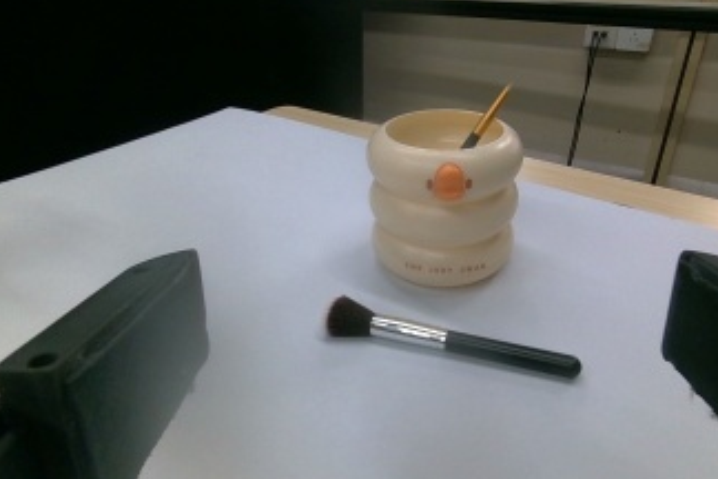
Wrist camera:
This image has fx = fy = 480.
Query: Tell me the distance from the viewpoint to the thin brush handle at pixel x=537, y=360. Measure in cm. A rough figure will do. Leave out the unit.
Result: 26
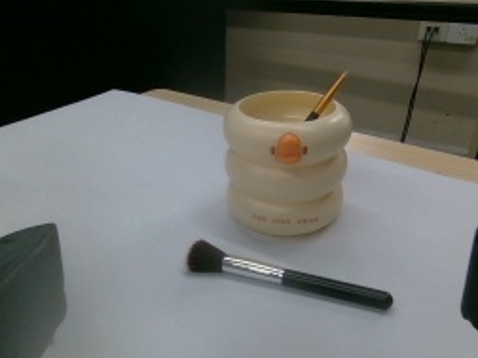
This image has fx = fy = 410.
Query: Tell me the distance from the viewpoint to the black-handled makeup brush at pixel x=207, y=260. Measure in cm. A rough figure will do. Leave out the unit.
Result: 31
